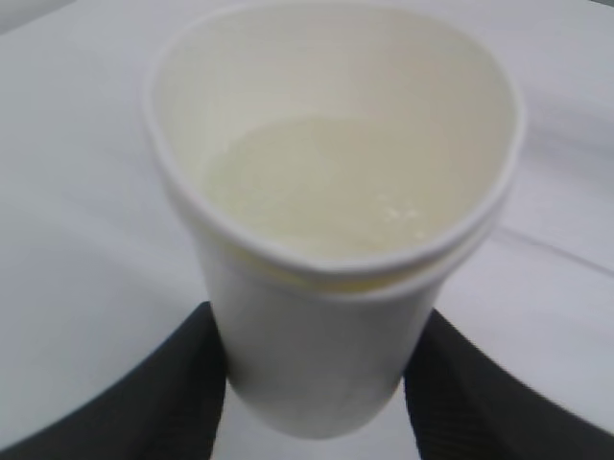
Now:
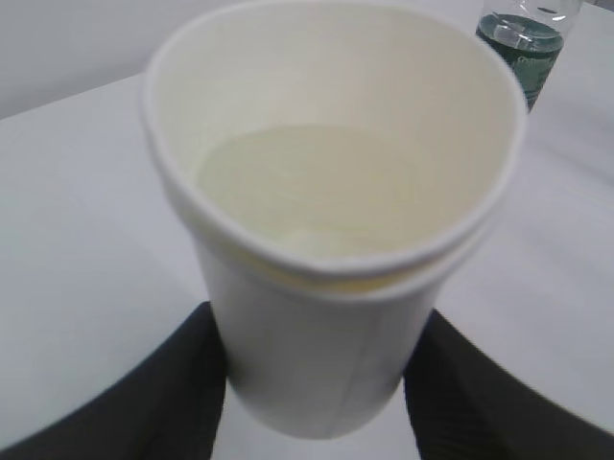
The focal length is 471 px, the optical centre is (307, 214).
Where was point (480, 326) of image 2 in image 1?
hidden
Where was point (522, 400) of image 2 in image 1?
on the gripper
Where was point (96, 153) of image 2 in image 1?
out of view
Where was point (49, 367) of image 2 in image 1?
out of view
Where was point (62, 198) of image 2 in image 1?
out of view
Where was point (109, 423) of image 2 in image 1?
on the gripper
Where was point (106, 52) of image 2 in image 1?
out of view
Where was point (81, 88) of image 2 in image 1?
out of view
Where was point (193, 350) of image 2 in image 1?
on the gripper
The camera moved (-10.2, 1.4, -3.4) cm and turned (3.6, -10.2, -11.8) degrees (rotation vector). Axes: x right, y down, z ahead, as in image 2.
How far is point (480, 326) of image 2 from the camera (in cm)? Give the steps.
In image 1: hidden, so can't triangulate
Depth ≈ 25.0 cm
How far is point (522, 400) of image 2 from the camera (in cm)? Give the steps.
In image 1: it moves with the camera, so can't triangulate
Depth ≈ 7.6 cm
